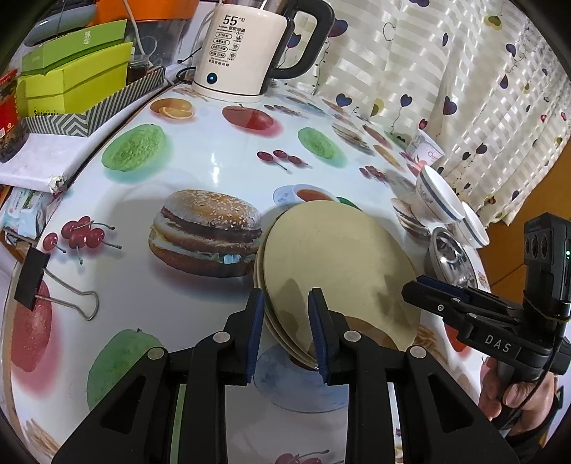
Is the camera closer to point (384, 119) than to point (267, 71)? Write 1 for yes and 0 for no.

0

Is the camera closer to point (402, 121) than to point (236, 321)? Write 1 for yes and 0 for no.

0

Is the camera closer to point (454, 136) than to point (297, 307)? Write 1 for yes and 0 for no.

0

If I'm looking through this camera, how far away is point (282, 416)? [cm] Number only.

11.4

How far from point (267, 71) is point (236, 321)? [cm] Number only.

39.0

If you measured straight from point (282, 416) to point (297, 307) with a ruler, what would you get? [cm] Number only.

8.1

Find the real distance, not the image one, between point (402, 121) and point (454, 136). [cm] Number only.

18.5

